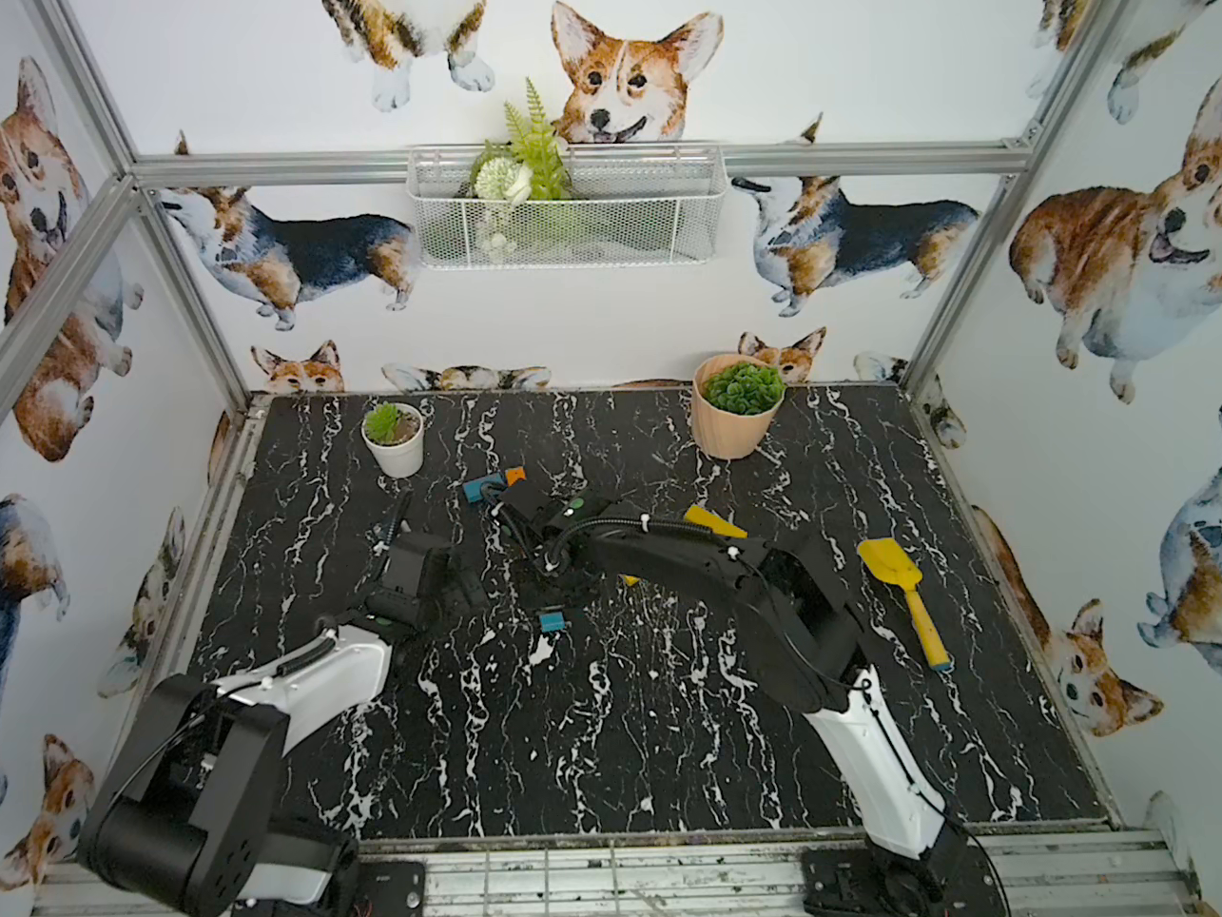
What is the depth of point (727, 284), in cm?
111.9
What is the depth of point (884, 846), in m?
0.66
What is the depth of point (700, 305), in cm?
115.2
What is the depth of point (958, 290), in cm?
110.6
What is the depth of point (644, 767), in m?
0.84
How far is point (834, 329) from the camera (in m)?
1.20
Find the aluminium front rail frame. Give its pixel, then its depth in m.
(1068, 890), 0.767 m
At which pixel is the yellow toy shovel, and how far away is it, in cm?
(885, 557), 100.5 cm
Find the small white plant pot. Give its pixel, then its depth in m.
(393, 433), 1.067 m
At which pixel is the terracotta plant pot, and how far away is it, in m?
(736, 399), 1.076 m
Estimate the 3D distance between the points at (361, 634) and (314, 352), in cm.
69.9
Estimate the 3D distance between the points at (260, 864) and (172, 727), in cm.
14.1
